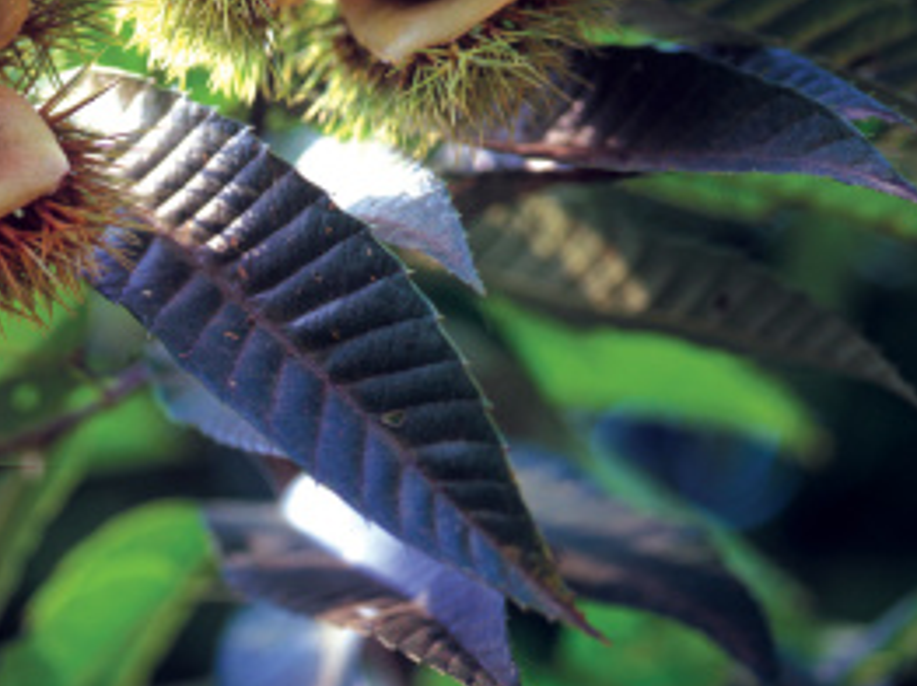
**Question:** Estimate how far from the lens the serrated leaf at (309, 337) is.
**Answer:** 29.3 cm

**Question:** For this photo, is the spot at (155, 292) or the spot at (614, 222) closer to the camera?
**Answer:** the spot at (155, 292)

**Question:** Tell me the distance from the camera to the spot at (162, 26).
**Answer:** 33.5 cm

**Question:** How much distance separates the camera from the spot at (778, 22)?
**Answer:** 37.3 cm

